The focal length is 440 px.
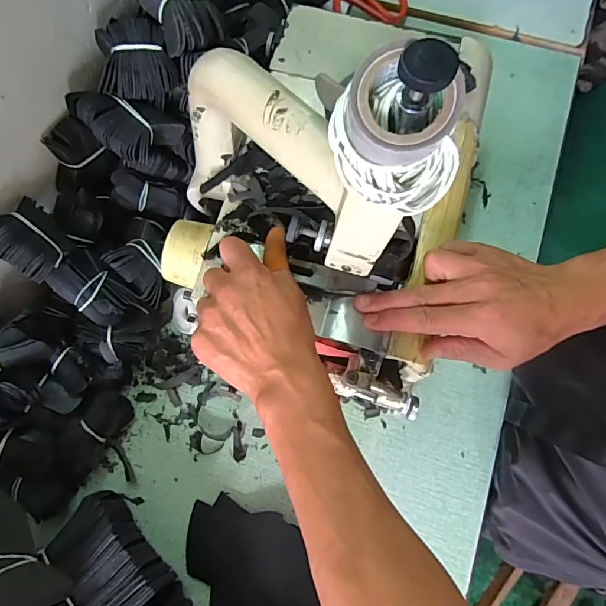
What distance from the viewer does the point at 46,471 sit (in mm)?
400

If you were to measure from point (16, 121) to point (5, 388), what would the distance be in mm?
246

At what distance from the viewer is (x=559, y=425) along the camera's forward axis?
397 mm

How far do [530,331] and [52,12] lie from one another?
1.597 feet

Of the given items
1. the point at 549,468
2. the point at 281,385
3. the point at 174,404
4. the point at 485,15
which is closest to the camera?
the point at 281,385

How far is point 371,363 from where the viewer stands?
386mm

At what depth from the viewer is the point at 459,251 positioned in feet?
1.24

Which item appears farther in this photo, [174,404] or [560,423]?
[174,404]

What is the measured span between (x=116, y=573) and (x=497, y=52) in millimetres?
770

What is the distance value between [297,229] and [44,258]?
9.31 inches

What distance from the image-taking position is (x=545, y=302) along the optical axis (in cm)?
35.9

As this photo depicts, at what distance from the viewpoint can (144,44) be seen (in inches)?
16.64

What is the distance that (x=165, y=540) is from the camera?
1.427ft

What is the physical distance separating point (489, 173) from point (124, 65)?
44.8 centimetres

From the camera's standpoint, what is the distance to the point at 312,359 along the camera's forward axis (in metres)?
0.31

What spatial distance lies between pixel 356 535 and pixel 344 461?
40mm

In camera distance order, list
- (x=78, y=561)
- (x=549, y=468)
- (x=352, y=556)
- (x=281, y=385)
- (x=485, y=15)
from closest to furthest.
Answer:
(x=352, y=556) → (x=281, y=385) → (x=78, y=561) → (x=549, y=468) → (x=485, y=15)

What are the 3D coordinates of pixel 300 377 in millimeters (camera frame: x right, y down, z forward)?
(-3, 50, 292)

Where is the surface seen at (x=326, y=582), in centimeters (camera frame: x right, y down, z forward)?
(1.1, 14.9, 23.1)

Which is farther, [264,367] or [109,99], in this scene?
[109,99]

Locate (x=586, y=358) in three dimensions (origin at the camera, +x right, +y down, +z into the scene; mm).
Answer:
(238, 49, 404)

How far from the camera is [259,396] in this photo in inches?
11.70

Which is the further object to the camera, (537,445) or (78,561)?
(537,445)
